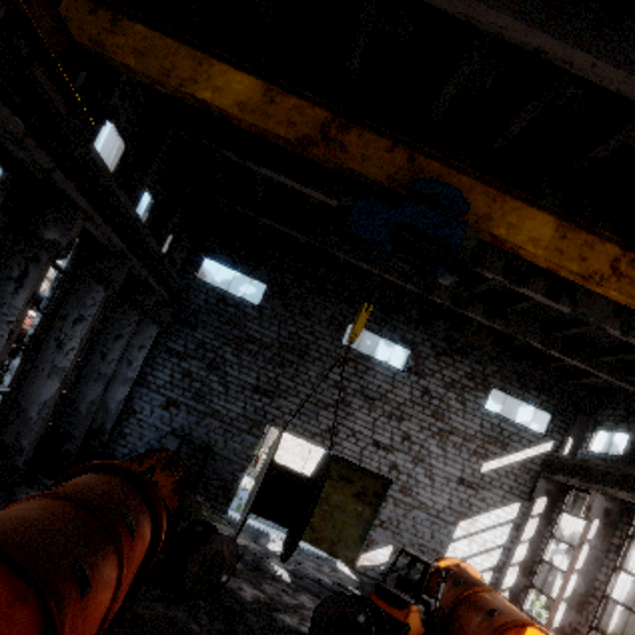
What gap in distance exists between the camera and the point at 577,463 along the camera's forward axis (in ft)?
76.9

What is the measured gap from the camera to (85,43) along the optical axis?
9048 millimetres

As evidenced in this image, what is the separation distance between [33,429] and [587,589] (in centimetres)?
1790

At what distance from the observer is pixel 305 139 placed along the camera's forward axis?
362 inches

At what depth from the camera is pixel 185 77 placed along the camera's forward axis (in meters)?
9.13

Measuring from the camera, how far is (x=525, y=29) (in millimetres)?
8209

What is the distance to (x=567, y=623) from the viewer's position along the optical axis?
20.7 m

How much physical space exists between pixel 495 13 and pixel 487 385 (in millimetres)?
19753

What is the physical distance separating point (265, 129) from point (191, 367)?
17.3 m

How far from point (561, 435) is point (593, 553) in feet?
19.9

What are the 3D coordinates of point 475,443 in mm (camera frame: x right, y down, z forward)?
(6345, 5149, 25853)

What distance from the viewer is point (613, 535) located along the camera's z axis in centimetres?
2112

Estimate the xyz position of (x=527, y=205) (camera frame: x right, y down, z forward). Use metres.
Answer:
(2.99, -1.58, 9.39)

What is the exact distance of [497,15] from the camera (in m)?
8.18

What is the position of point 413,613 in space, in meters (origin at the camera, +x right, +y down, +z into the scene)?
(2.68, 8.36, 17.63)

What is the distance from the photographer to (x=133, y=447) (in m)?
24.5

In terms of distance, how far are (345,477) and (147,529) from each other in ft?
51.6

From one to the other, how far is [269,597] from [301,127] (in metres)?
12.5
